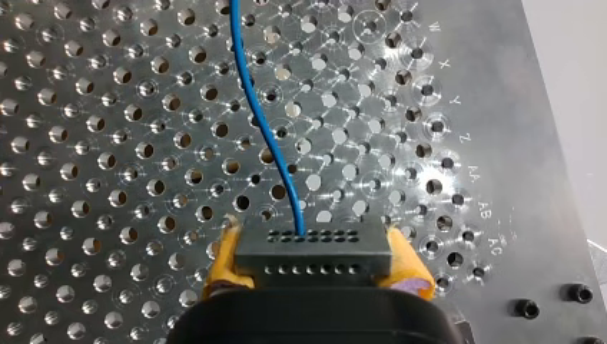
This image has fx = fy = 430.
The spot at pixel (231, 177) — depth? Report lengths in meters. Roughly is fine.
0.23 m.
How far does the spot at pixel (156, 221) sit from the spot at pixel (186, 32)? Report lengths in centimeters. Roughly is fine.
10 cm.
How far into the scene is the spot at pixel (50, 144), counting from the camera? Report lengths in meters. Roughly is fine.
0.22 m.
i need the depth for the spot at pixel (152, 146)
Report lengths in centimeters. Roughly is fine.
23 cm.
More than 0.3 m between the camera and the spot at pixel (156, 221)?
No.
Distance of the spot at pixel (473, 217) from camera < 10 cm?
No.
